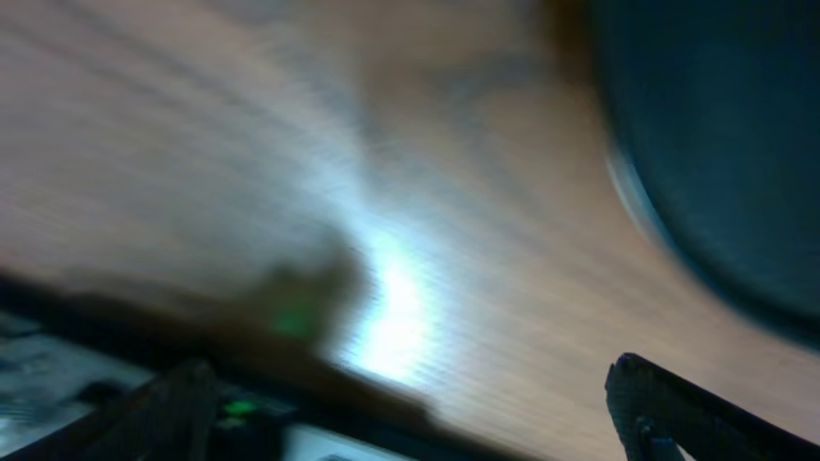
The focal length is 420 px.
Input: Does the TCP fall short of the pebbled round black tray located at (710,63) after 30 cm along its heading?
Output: nope
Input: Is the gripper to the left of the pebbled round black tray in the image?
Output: yep
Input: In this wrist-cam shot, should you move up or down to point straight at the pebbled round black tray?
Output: It has to go up to point at the pebbled round black tray.
